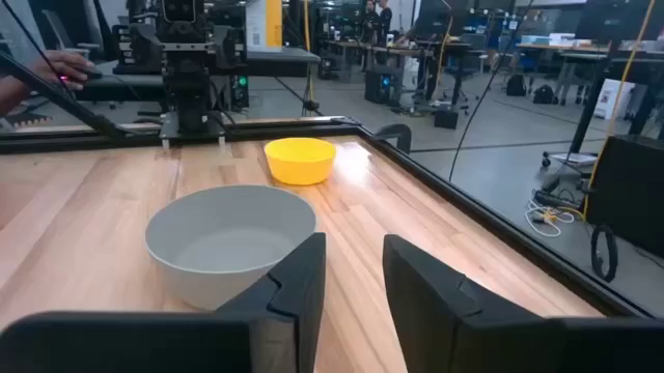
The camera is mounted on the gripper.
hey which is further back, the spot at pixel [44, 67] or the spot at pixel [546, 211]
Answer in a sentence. Of the spot at pixel [44, 67] and the spot at pixel [546, 211], the more distant from the viewpoint is the spot at pixel [546, 211].
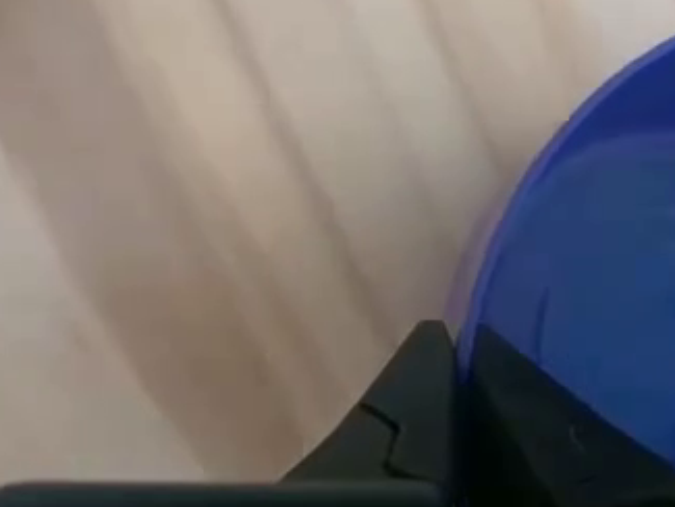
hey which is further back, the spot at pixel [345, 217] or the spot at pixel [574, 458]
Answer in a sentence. Of the spot at pixel [345, 217] and the spot at pixel [574, 458], the more distant from the viewpoint is the spot at pixel [345, 217].
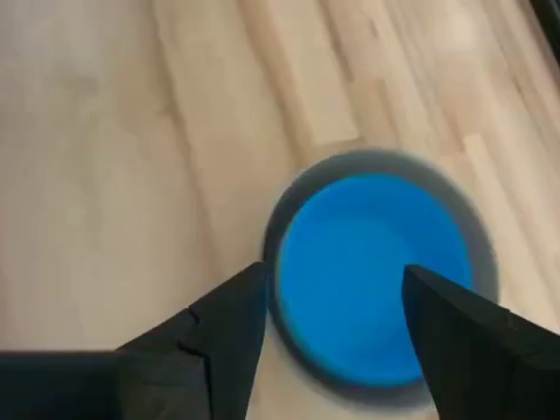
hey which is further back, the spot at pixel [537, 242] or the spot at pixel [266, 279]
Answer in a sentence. Of the spot at pixel [537, 242] and the spot at pixel [266, 279], the more distant from the viewpoint is the spot at pixel [537, 242].
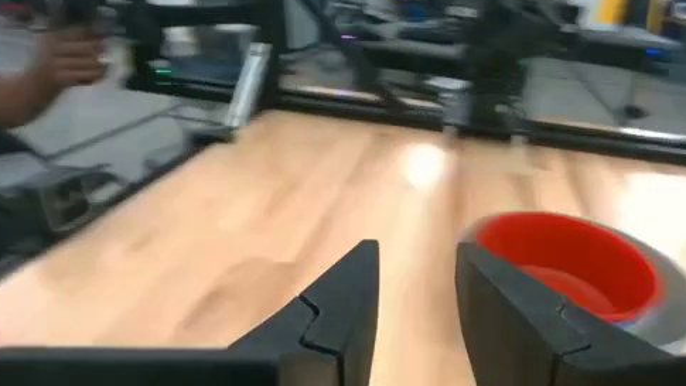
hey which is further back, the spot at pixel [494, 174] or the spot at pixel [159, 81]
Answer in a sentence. Of the spot at pixel [494, 174] and the spot at pixel [159, 81], the more distant from the viewpoint is the spot at pixel [159, 81].
